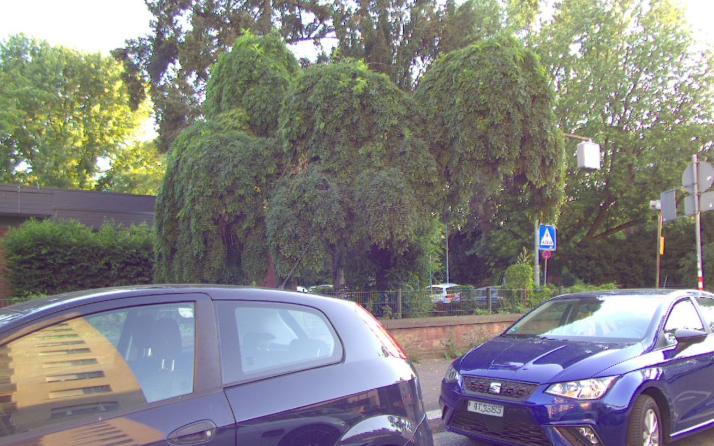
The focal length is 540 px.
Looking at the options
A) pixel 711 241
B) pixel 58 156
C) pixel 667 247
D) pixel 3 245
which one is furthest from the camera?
pixel 58 156

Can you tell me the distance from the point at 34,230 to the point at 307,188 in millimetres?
7736

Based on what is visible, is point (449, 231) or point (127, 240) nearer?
point (127, 240)

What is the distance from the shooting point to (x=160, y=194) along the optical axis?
34.3ft

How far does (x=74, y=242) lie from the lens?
1305cm

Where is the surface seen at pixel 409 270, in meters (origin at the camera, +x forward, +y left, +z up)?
(11.51, -1.09, -0.97)

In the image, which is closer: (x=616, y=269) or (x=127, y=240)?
(x=127, y=240)

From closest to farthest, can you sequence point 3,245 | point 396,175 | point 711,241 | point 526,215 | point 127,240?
point 396,175, point 526,215, point 3,245, point 127,240, point 711,241

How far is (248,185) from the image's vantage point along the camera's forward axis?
32.2 feet

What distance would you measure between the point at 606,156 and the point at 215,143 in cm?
2467

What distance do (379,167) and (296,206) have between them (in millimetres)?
1578

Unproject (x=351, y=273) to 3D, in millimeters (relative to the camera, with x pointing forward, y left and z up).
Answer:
(11815, 134, -1066)

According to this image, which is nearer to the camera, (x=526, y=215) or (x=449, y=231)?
(x=526, y=215)

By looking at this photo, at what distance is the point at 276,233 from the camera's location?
8910 millimetres

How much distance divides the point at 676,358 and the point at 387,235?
17.2 ft

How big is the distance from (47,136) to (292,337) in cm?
4425

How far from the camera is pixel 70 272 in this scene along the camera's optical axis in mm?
12879

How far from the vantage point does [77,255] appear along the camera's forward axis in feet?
42.6

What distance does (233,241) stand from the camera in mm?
11367

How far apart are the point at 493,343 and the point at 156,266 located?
797 cm

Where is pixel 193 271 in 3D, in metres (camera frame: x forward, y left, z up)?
(9.88, 3.09, -0.87)

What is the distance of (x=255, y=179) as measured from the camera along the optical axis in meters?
9.90

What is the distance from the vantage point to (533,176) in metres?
9.61
